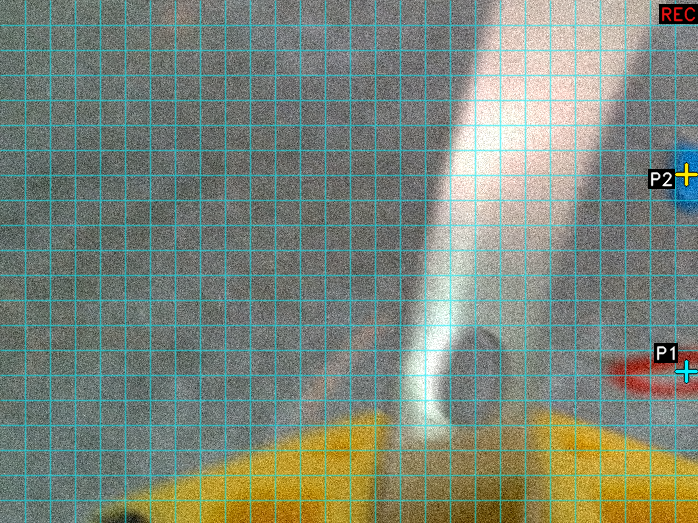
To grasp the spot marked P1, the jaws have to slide right.
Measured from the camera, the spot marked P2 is 44.0 centimetres away.
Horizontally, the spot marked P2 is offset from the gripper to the right.
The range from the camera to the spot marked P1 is 39.0 centimetres.
